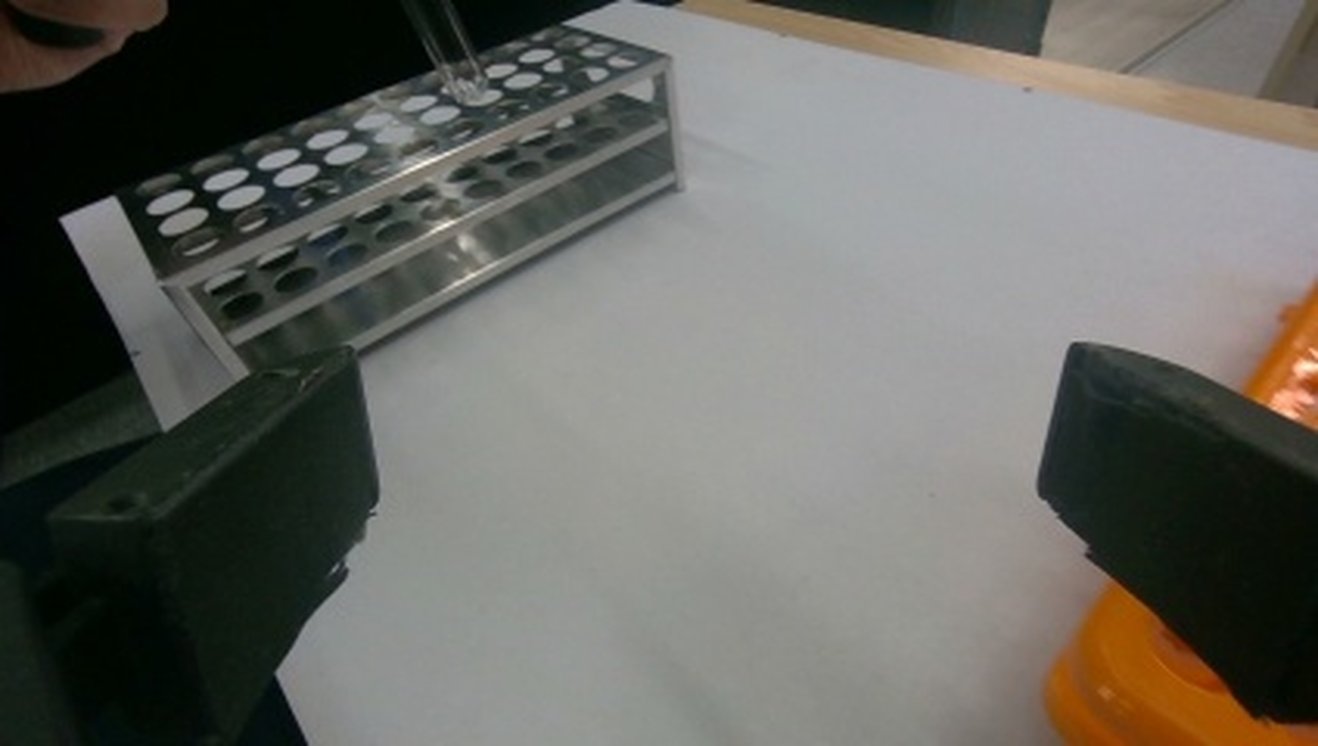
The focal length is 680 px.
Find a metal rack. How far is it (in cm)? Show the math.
Location: (312, 268)
Endpoints: (167, 297), (673, 103)
Size in pixels = sqrt((673 - 167)**2 + (297 - 103)**2) = 542 px
True size ~ 24.1 cm
Depth = focal length * true size / size in pixels = 680 * 24.1 / 542 = 30.2 cm
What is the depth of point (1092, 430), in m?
0.076
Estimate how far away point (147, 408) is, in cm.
127.1
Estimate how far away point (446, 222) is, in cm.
30.3
